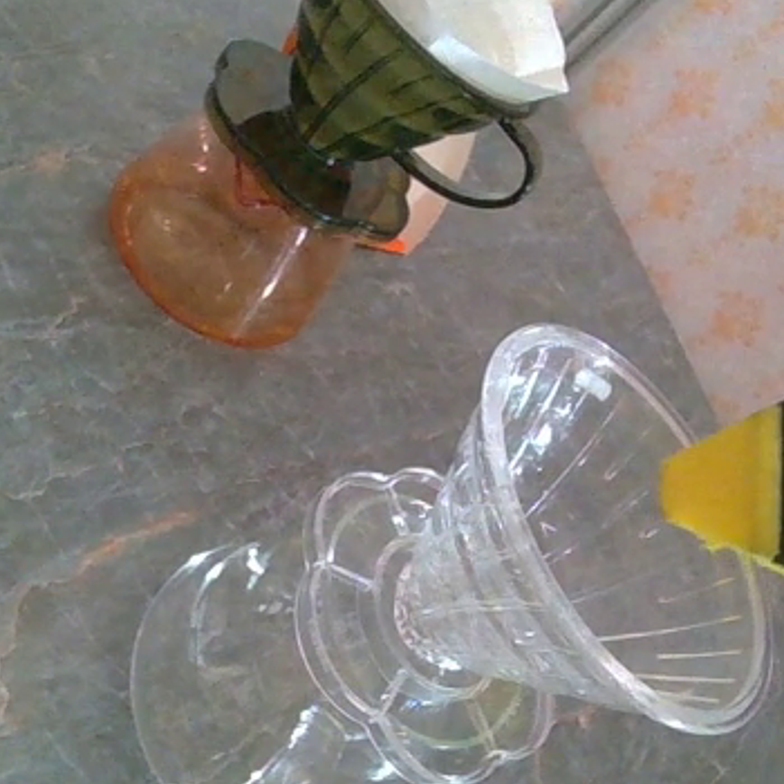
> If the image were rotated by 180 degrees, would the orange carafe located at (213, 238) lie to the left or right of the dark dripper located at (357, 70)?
right
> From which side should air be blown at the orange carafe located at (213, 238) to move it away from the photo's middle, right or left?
right
